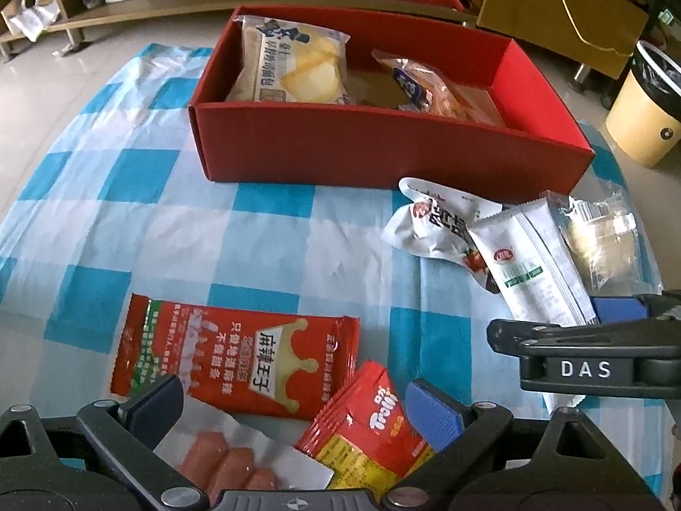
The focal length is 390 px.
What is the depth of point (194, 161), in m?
0.277
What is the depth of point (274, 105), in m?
0.206
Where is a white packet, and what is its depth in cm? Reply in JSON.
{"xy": [427, 228], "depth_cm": 23.7}
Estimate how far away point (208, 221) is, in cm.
25.3
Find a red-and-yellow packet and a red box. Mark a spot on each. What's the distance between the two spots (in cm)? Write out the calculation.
Red-and-yellow packet: pixel (239, 361), depth ≈ 20.4 cm
Red box: pixel (261, 142), depth ≈ 23.1 cm
Difference in the image plane ≈ 13.2 cm
Depth difference = 23.1 - 20.4 = 2.7 cm
Distance = √(difference in the image plane² + depth difference²) = √(13.2² + 2.7²) = 13.5 cm
